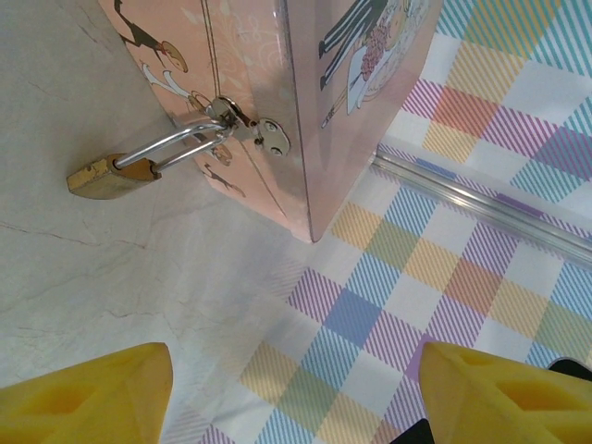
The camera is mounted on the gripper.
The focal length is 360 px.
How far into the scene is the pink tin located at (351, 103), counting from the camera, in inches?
The pink tin located at (351, 103) sits about 6.8 in away.
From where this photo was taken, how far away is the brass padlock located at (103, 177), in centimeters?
About 14.7 cm.
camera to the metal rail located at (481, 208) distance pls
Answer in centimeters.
75.5 cm from the camera.
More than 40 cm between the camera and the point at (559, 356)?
Yes
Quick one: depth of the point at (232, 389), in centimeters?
69.2 cm, roughly.
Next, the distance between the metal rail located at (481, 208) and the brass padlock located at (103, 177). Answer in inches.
roughly 30.4 in
